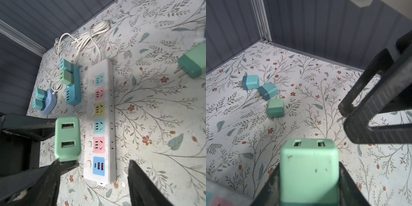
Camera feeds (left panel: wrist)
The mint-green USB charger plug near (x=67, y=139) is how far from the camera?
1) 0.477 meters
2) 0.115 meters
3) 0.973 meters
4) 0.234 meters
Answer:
2
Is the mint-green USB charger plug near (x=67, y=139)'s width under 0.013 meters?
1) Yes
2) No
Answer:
2
